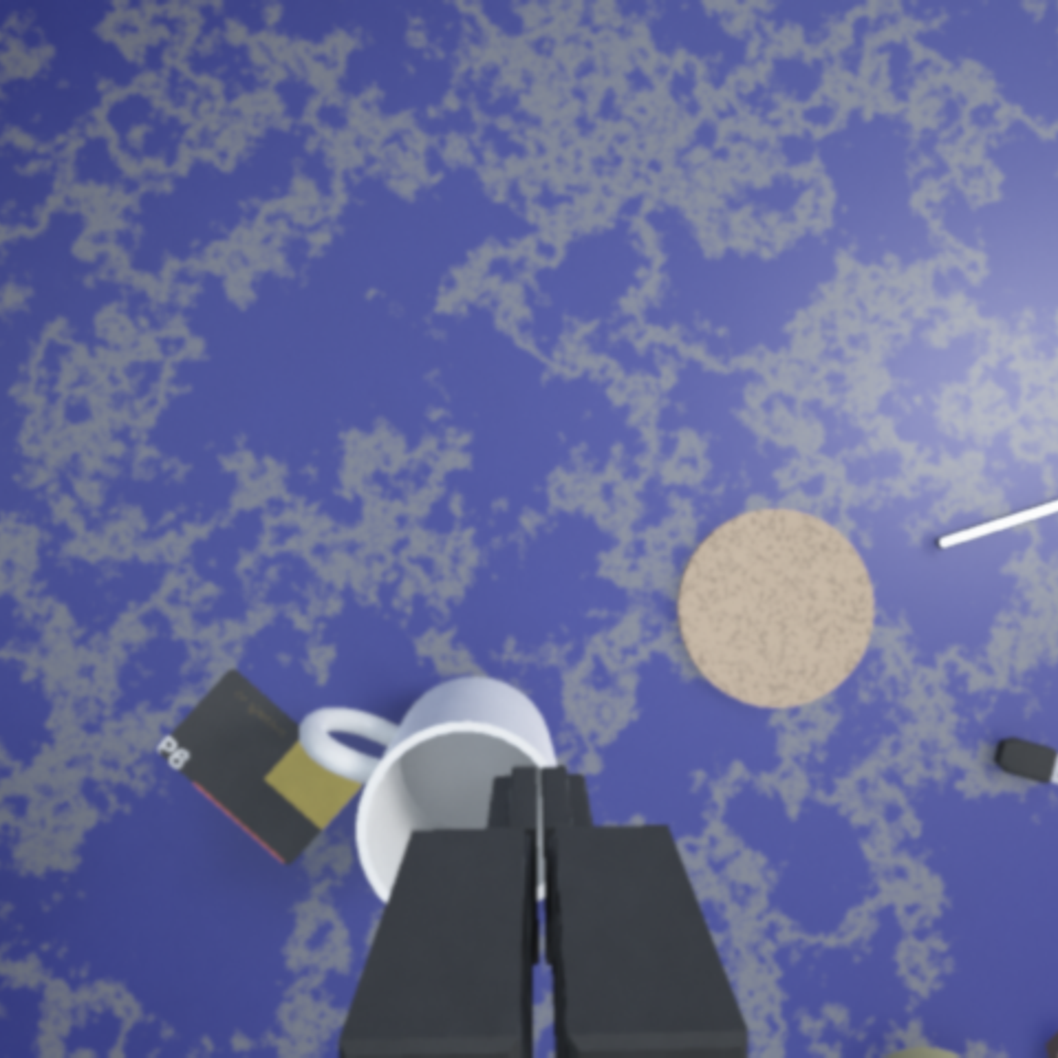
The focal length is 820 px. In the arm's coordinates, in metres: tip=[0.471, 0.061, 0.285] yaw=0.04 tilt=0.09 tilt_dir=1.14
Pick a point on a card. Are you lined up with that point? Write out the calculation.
Card: pixel (256, 768)
Spot straight below the gripper: (516, 663)
Offset right in the picture ~ -0.128 m
Offset up in the picture ~ -0.046 m
Picture right, in the arm's axes = (cos(yaw), sin(yaw)) = (cos(0.04), sin(0.04)) = (0.999, 0.040)
Picture up, in the arm's axes = (-sin(yaw), cos(yaw)) = (-0.040, 0.999)
Move = offset right * picture right + offset up * picture up = -0.128 * (0.999, 0.040) + (-0.046) * (-0.040, 0.999) = (-0.126, -0.051) m
Target = tip + move = (0.471, 0.061) + (-0.126, -0.051) = (0.345, 0.010) m
Length of the move = sqrt((-0.126)**2 + (-0.051)**2) = 0.136 m
Lined up (within 0.02 m)? 0.136 >= 0.02, so no
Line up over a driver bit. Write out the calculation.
Driver bit: pixel (1010, 521)
Spot straight below the gripper: (516, 663)
Offset right in the picture ~ 0.251 m
Offset up in the picture ~ 0.066 m
Picture right, in the arm's axes = (cos(yaw), sin(yaw)) = (cos(0.04), sin(0.04)) = (0.999, 0.040)
Picture up, in the arm's axes = (-sin(yaw), cos(yaw)) = (-0.040, 0.999)
Move = offset right * picture right + offset up * picture up = 0.251 * (0.999, 0.040) + 0.066 * (-0.040, 0.999) = (0.248, 0.076) m
Target = tip + move = (0.471, 0.061) + (0.248, 0.076) = (0.719, 0.137) m
Length of the move = sqrt(0.248**2 + 0.076**2) = 0.259 m
Lined up to begin with (within 0.02 m)? 0.259 >= 0.02, so no
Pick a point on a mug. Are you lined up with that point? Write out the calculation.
Mug: pixel (433, 768)
Spot straight below the gripper: (516, 663)
Offset right in the picture ~ -0.042 m
Offset up in the picture ~ -0.048 m
Picture right, in the arm's axes = (cos(yaw), sin(yaw)) = (cos(0.04), sin(0.04)) = (0.999, 0.040)
Picture up, in the arm's axes = (-sin(yaw), cos(yaw)) = (-0.040, 0.999)
Move = offset right * picture right + offset up * picture up = -0.042 * (0.999, 0.040) + (-0.048) * (-0.040, 0.999) = (-0.040, -0.050) m
Target = tip + move = (0.471, 0.061) + (-0.040, -0.050) = (0.431, 0.011) m
Length of the move = sqrt((-0.040)**2 + (-0.050)**2) = 0.064 m
Lined up (within 0.02 m)? 0.064 >= 0.02, so no
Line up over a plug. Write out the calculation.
Plug: pixel (1032, 761)
Spot straight below the gripper: (516, 663)
Offset right in the picture ~ 0.256 m
Offset up in the picture ~ -0.054 m
Picture right, in the arm's axes = (cos(yaw), sin(yaw)) = (cos(0.04), sin(0.04)) = (0.999, 0.040)
Picture up, in the arm's axes = (-sin(yaw), cos(yaw)) = (-0.040, 0.999)
Move = offset right * picture right + offset up * picture up = 0.256 * (0.999, 0.040) + (-0.054) * (-0.040, 0.999) = (0.258, -0.044) m
Target = tip + move = (0.471, 0.061) + (0.258, -0.044) = (0.729, 0.017) m
Length of the move = sqrt(0.258**2 + (-0.044)**2) = 0.262 m
Lined up to begin with (within 0.02 m)? 0.262 >= 0.02, so no
